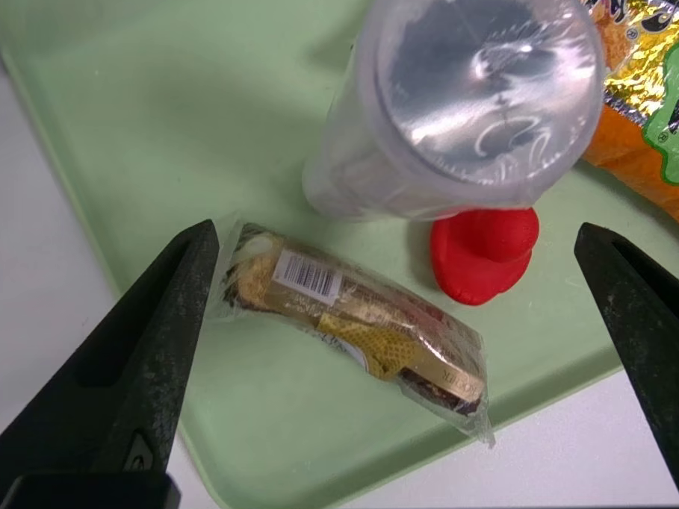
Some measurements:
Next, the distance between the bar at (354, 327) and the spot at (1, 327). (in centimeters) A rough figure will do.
Around 15 cm
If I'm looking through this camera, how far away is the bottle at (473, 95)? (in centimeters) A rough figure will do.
Around 7 cm
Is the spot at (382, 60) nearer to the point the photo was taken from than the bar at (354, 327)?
Yes
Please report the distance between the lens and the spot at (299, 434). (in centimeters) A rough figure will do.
Around 22 cm
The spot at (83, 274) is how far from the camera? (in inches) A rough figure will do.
Around 8 in
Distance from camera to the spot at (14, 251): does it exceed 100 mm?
Yes
